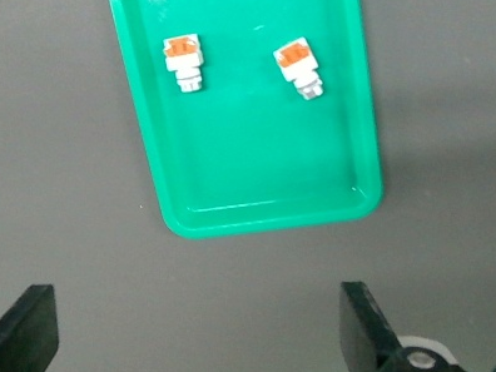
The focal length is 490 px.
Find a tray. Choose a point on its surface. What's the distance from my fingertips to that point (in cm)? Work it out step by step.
Where the fingertips would meet: pixel (200, 315), depth ≈ 16.4 cm
Tray: pixel (249, 157), depth ≈ 59.3 cm
Forward = object depth - fingertip depth = 59.3 - 16.4 = 42.9 cm
Right of the fingertips ≈ 3.4 cm
Down from the fingertips ≈ -3.1 cm
Total distance = √(forward² + right² + down²) = √(42.9² + 3.4² + (-3.1)²) = 43.1 cm
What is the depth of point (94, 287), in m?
0.673
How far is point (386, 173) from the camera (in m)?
0.578
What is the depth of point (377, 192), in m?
0.557
